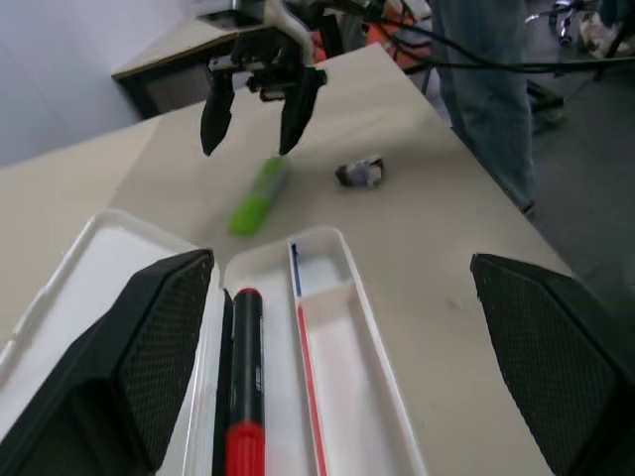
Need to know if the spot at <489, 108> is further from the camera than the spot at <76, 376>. Yes.
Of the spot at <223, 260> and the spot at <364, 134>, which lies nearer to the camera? The spot at <223, 260>.
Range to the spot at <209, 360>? 20.5 centimetres.
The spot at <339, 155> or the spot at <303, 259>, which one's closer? The spot at <303, 259>.
